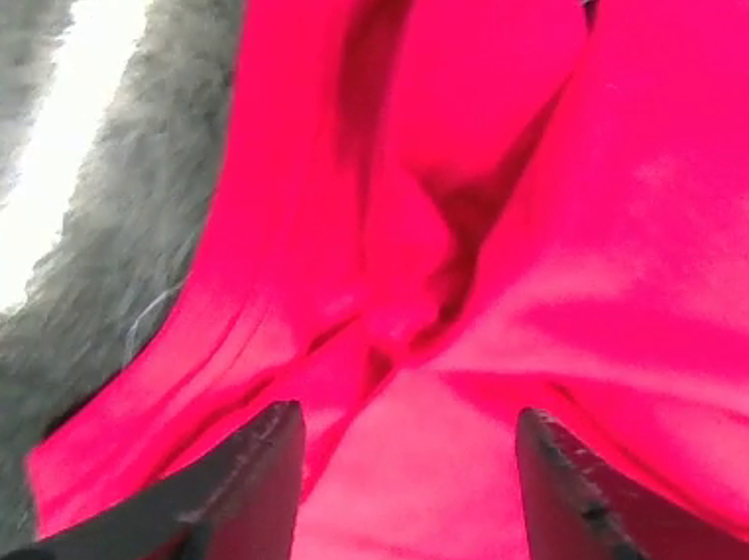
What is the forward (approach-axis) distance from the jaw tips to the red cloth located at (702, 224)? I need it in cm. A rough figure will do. 8
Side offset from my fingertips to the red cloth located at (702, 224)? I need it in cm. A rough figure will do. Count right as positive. +8
